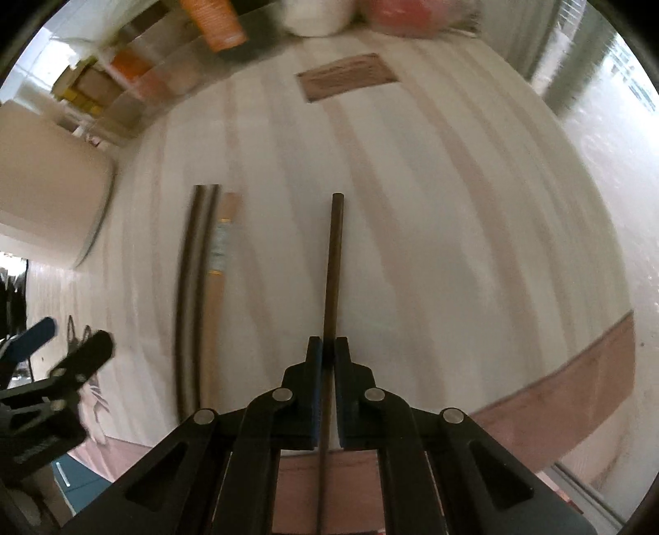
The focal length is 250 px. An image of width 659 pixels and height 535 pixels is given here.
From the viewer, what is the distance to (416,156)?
0.425ft

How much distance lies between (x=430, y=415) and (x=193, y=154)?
222 millimetres

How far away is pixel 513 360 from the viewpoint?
108 mm

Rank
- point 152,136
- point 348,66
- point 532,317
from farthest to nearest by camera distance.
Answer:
1. point 152,136
2. point 348,66
3. point 532,317

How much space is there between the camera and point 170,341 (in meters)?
0.15

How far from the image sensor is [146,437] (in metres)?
0.15

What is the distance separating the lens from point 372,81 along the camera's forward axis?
0.460ft

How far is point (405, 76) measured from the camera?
13.6cm

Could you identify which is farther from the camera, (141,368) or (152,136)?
(152,136)

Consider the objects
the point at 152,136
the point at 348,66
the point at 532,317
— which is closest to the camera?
the point at 532,317

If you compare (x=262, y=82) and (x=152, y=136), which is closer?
(x=262, y=82)

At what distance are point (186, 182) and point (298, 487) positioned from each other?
22.8 cm

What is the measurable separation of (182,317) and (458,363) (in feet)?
0.56

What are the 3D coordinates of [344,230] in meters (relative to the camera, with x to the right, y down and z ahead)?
(0.008, -0.026, 0.134)

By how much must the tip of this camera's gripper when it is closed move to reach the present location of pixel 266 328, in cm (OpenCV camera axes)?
(-3.6, -1.0, 0.7)

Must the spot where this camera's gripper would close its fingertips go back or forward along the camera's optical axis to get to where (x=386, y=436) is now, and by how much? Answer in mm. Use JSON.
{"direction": "back", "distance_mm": 72}

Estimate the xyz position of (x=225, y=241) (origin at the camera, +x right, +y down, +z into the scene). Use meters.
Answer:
(-0.064, -0.024, 0.147)

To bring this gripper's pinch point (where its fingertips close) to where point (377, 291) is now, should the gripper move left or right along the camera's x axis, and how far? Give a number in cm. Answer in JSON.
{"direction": "right", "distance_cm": 2.3}

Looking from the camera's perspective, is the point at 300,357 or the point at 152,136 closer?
the point at 300,357

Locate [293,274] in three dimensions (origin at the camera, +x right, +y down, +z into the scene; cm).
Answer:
(-1.9, -0.3, 13.6)

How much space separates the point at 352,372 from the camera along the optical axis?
89 mm

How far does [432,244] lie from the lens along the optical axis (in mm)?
124

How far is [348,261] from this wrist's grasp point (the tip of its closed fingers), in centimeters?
4.7

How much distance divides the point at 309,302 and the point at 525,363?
0.420ft

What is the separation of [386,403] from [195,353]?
12.8cm

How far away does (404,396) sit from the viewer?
119 mm

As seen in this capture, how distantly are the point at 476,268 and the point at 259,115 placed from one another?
17.6cm
